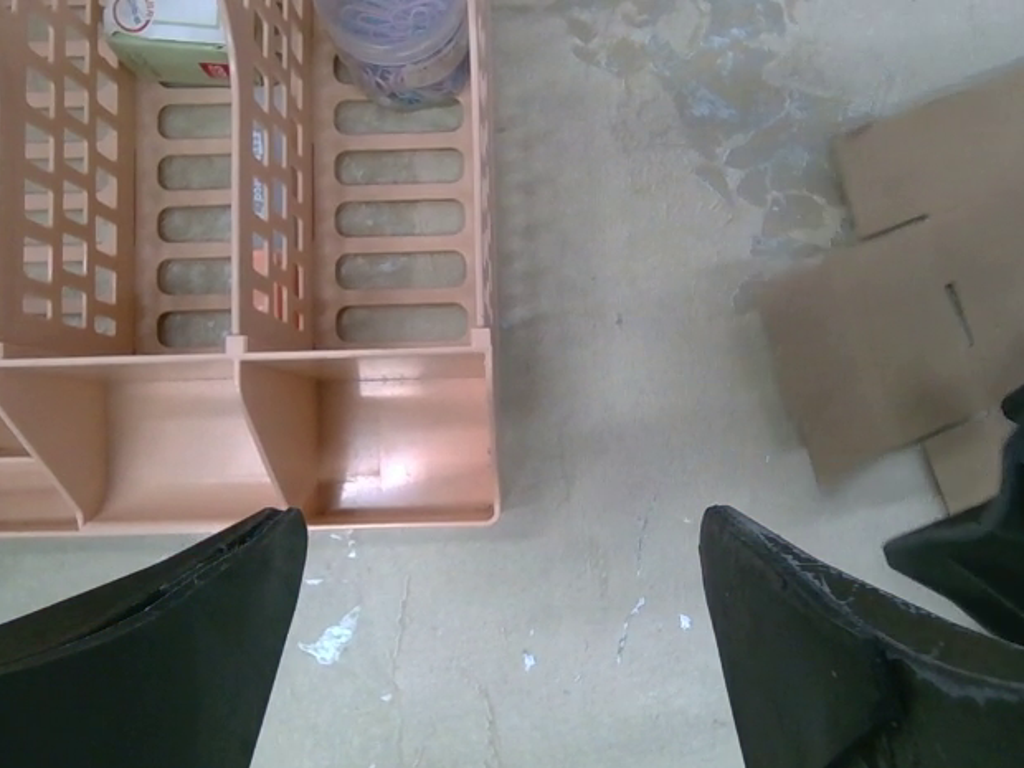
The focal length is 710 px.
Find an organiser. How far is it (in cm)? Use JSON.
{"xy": [42, 413], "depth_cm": 25.6}
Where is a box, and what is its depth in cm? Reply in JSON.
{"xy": [162, 33], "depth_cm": 29.1}
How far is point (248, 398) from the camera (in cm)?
24.2
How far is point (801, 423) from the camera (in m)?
0.319
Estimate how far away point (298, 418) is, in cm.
29.2
